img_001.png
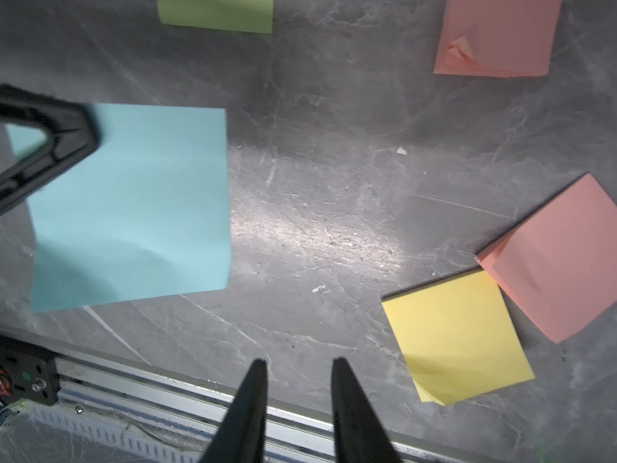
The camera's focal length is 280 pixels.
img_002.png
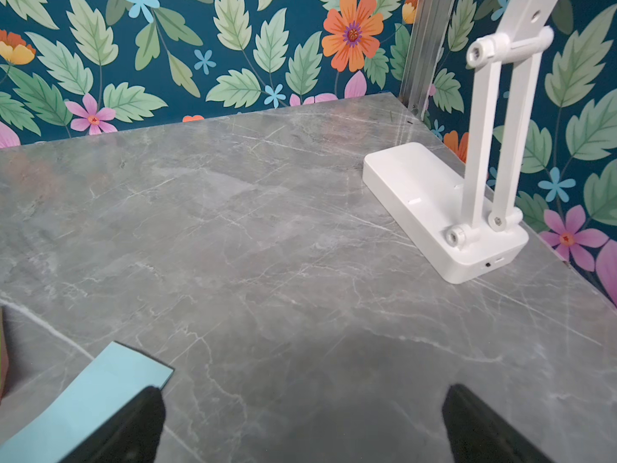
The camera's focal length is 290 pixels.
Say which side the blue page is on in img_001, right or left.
left

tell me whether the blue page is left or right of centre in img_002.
left

